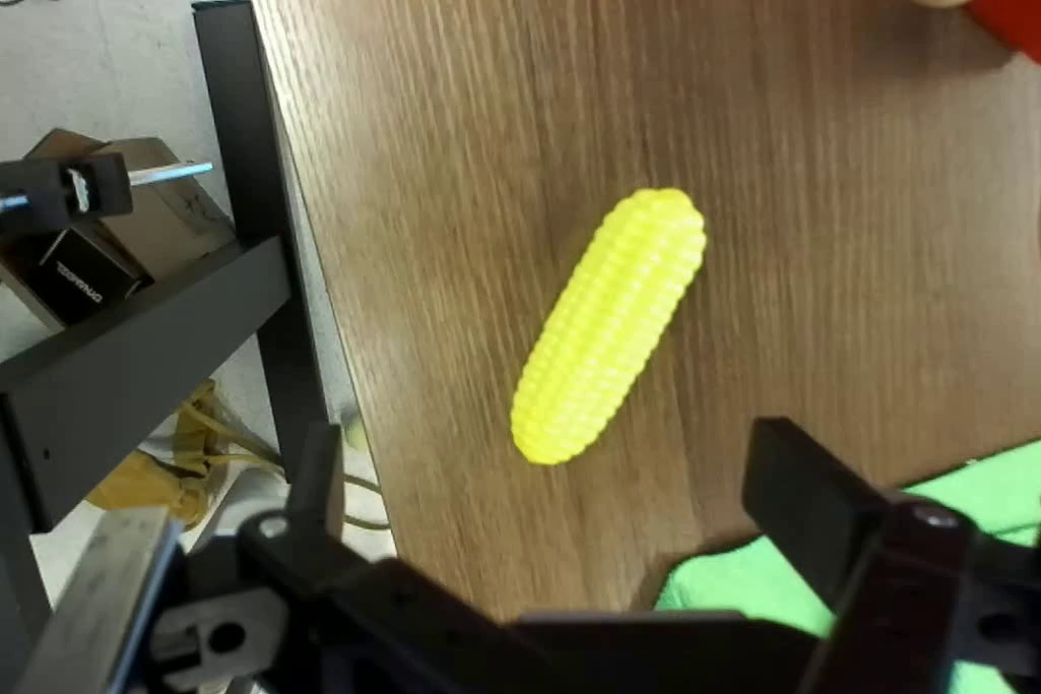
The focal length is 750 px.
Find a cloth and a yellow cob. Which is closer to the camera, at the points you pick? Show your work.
Cloth: pixel (744, 580), depth ≈ 27.0 cm
Yellow cob: pixel (641, 260), depth ≈ 21.8 cm
Compare the depths: 21.8 < 27.0
Closer: yellow cob
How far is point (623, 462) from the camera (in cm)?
26.3
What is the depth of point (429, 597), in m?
0.090
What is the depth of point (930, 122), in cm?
22.4
